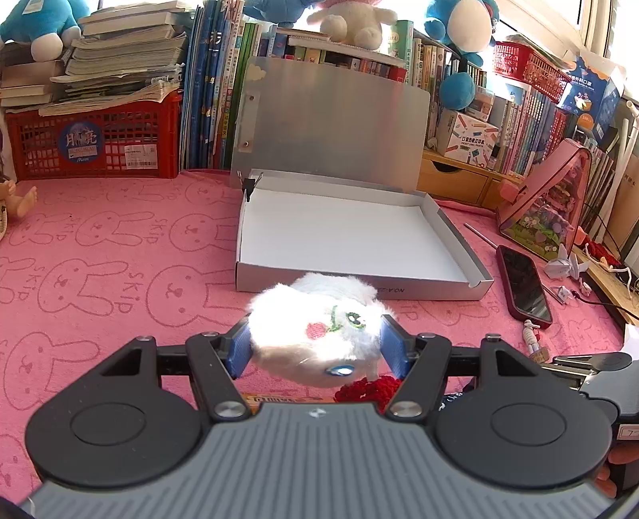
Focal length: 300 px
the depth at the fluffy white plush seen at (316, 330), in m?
0.133
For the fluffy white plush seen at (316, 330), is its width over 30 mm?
yes
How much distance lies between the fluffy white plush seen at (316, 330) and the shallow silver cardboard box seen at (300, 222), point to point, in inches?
10.8
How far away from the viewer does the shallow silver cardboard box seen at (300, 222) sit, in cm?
39.5
